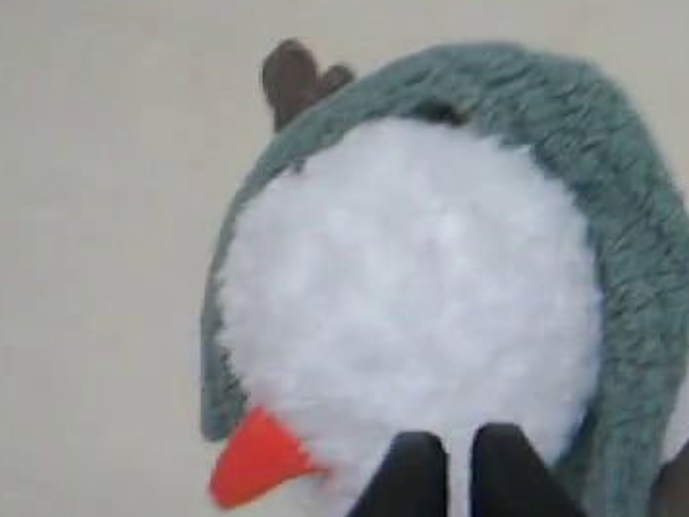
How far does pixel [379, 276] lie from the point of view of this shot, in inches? 8.3
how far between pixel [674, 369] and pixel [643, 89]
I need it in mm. 230
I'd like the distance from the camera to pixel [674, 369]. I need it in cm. 21.8
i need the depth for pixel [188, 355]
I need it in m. 0.437
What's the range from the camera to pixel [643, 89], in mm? 417
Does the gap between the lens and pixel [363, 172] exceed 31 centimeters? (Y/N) N.
